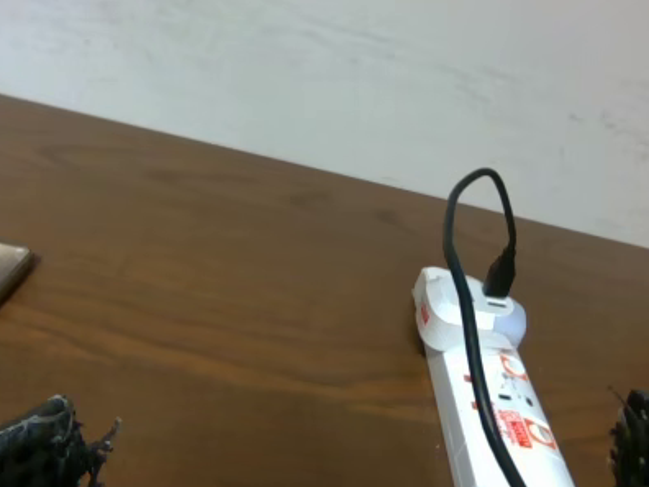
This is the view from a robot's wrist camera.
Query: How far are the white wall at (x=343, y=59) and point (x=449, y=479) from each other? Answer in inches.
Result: 16.8 inches
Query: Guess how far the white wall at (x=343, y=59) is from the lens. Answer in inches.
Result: 22.1 inches
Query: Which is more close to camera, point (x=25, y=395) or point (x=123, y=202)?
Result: point (x=25, y=395)
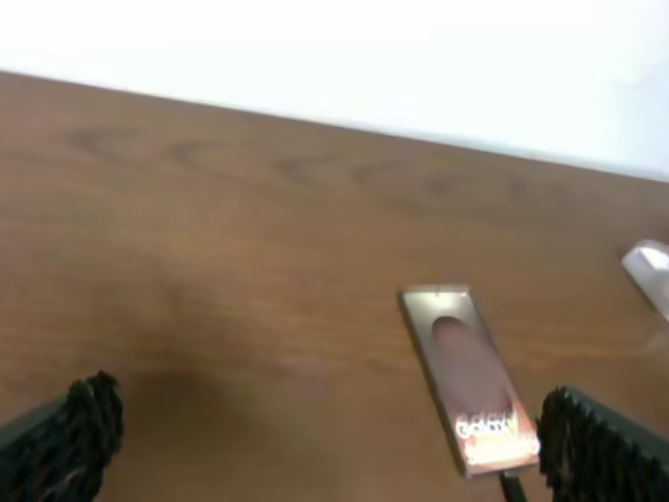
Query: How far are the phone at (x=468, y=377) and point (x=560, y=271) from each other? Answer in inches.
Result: 9.4 inches
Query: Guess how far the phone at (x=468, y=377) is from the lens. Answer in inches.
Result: 14.5 inches
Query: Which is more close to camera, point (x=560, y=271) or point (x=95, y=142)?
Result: point (x=95, y=142)
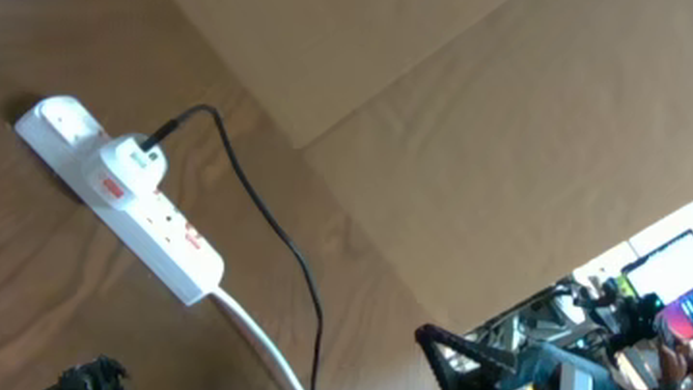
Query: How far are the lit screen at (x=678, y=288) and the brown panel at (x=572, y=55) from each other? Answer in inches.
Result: 109.8 inches
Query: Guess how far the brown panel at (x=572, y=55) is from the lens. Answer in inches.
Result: 33.4 inches
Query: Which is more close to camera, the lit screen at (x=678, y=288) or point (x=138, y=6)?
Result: point (x=138, y=6)
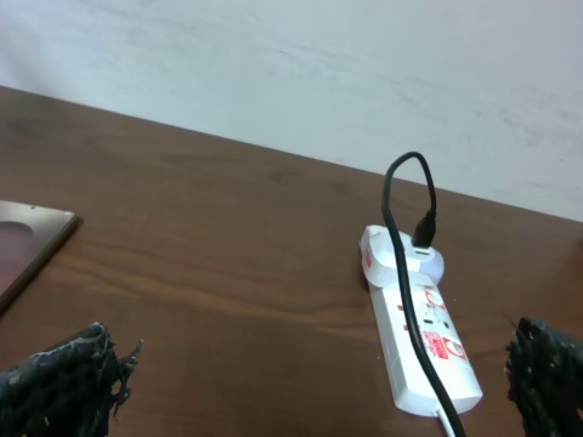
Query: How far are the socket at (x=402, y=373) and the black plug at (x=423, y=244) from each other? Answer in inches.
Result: 4.5 inches
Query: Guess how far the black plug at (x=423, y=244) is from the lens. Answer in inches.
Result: 13.5 inches
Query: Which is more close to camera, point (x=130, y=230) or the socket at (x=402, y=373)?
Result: the socket at (x=402, y=373)
